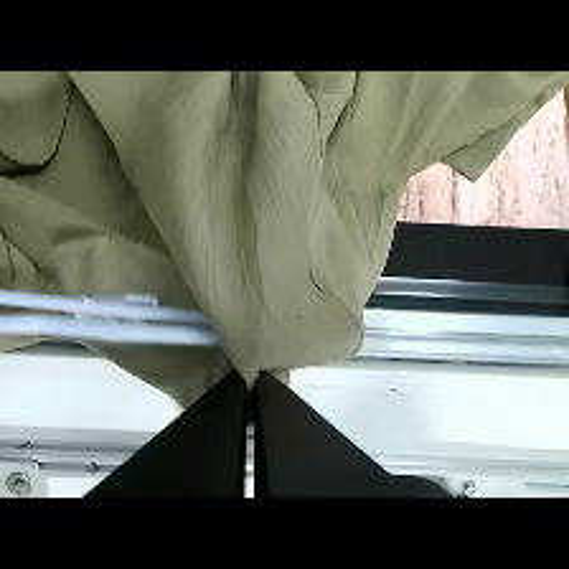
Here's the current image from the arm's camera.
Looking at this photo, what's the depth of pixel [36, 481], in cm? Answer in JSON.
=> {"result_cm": 47.6}
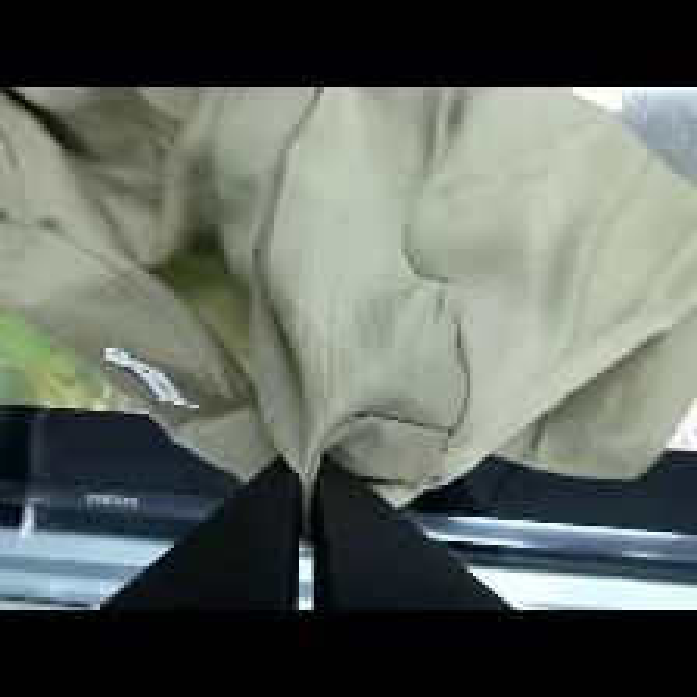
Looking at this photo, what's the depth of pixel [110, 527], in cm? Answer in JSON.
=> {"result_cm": 39.4}
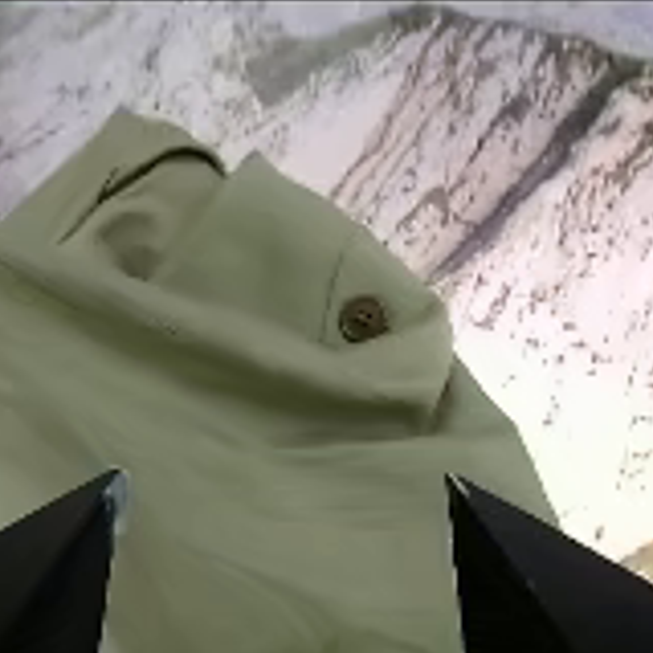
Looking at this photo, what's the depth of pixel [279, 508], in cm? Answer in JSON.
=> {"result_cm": 42.7}
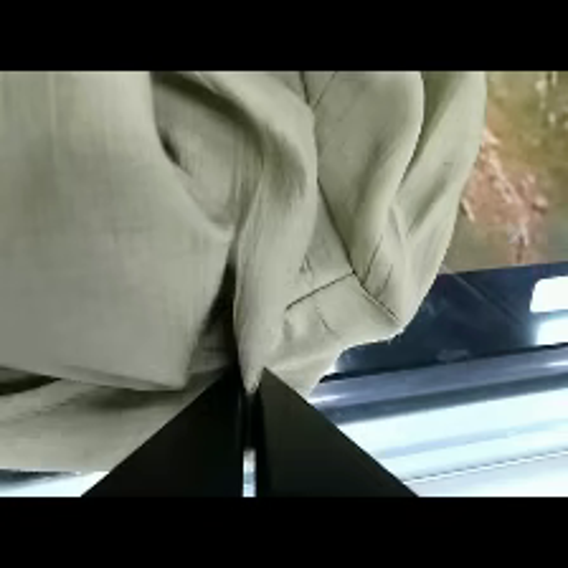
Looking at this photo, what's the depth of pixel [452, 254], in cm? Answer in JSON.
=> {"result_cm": 20.7}
